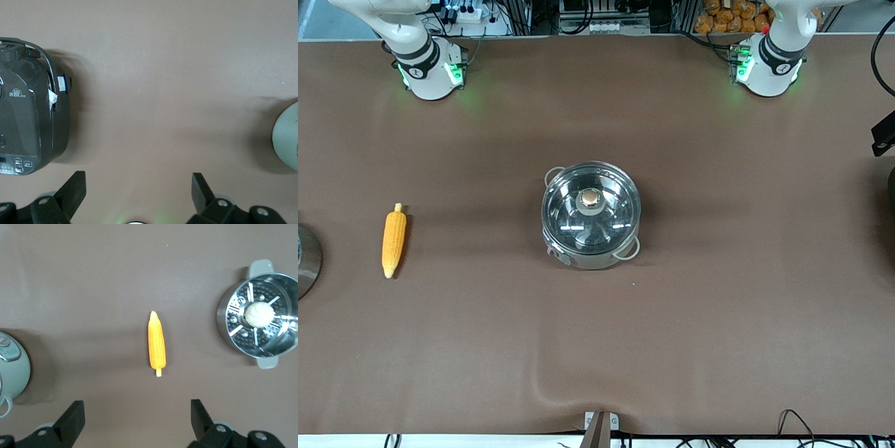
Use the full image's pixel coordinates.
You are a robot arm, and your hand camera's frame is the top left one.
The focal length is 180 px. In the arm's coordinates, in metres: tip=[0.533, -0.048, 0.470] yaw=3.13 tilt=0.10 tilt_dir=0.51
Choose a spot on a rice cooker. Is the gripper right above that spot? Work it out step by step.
Rice cooker: pixel (27, 121)
Spot straight below the gripper: (159, 113)
Gap right in the picture: about -0.341 m
Gap up in the picture: about 0.007 m (measured parallel to the ground, though from here the point appears below the landing spot)
Picture right, in the arm's axes = (cos(yaw), sin(yaw)) = (cos(3.13), sin(3.13)) = (-1.000, 0.012)
Picture up, in the arm's axes = (-sin(yaw), cos(yaw)) = (-0.012, -1.000)
Move = gap right * picture right + gap up * picture up = -0.341 * (-1.000, 0.012) + 0.007 * (-0.012, -1.000) = (0.341, -0.011) m
Goal = tip + move = (0.533, -0.048) + (0.341, -0.011) = (0.874, -0.059) m
Distance to move = sqrt(0.341^2 + (-0.011)^2) = 0.341 m
Lined up (within 0.02 m)? 0.341 >= 0.02, so no
